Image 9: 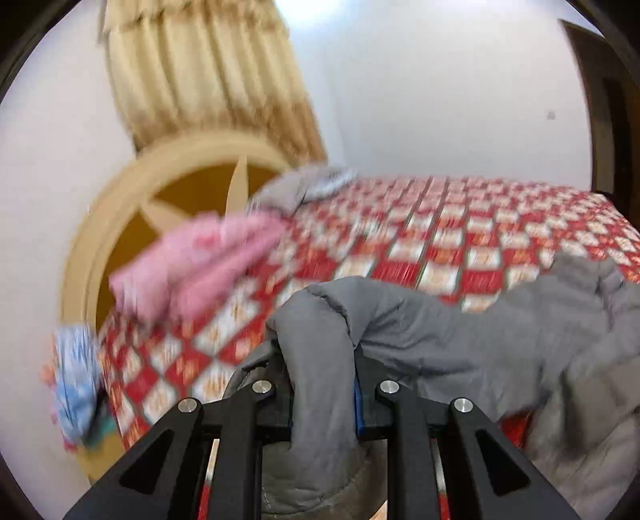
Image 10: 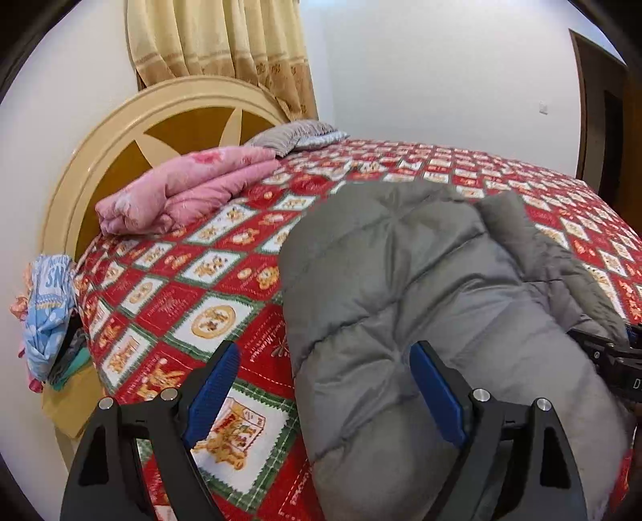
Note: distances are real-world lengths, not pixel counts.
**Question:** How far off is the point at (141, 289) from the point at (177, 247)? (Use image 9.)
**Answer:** 15.0 cm

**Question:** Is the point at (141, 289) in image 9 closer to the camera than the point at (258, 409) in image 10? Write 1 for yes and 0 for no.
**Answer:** 0

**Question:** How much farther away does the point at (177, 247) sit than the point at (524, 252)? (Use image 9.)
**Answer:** 11.9 cm

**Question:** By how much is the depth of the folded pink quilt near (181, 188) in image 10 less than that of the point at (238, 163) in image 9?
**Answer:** 73.5 cm

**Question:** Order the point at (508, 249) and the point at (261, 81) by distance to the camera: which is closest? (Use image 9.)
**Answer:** the point at (508, 249)

